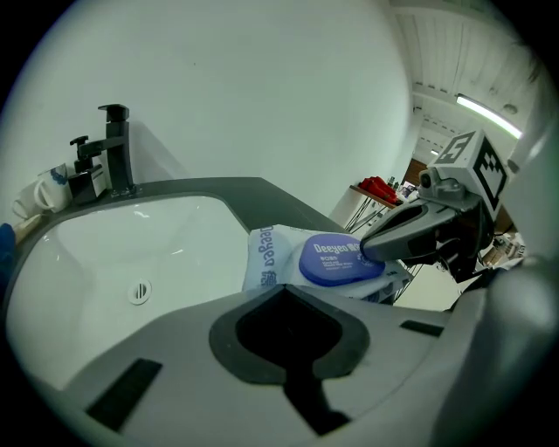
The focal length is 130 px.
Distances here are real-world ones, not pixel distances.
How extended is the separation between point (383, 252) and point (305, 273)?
0.274 ft

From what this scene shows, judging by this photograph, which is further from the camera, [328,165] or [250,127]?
[328,165]

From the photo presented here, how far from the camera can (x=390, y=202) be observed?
0.933 meters

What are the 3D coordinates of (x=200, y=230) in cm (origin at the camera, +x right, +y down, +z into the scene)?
(-16.8, 1.6, 24.9)

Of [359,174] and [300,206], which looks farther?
[359,174]

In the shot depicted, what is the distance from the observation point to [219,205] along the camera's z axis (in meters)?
0.256

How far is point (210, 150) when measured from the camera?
1.021 feet

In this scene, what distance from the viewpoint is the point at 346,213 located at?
1381mm

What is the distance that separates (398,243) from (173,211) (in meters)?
0.373

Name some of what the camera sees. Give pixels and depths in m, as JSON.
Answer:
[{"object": "lid", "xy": [336, 259], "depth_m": 0.132}]

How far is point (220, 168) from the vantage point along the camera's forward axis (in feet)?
1.180

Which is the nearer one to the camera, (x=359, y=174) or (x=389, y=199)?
(x=389, y=199)

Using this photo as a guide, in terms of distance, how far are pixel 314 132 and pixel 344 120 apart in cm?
26.5

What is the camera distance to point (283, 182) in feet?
1.835

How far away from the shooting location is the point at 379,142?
1.026m

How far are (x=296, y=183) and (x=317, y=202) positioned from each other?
284 millimetres

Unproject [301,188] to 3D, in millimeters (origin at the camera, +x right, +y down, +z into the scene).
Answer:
(105, -177, 660)

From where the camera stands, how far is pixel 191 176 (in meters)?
0.316
